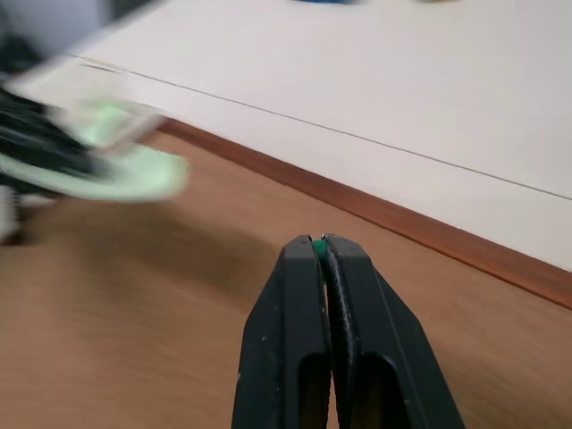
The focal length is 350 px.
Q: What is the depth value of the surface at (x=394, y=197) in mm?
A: About 223 mm
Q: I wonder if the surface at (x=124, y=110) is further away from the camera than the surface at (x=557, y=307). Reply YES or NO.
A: YES
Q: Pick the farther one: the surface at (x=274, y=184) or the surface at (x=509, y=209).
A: The surface at (x=274, y=184)
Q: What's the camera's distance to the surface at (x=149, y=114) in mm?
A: About 379 mm
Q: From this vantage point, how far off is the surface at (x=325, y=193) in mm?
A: About 223 mm
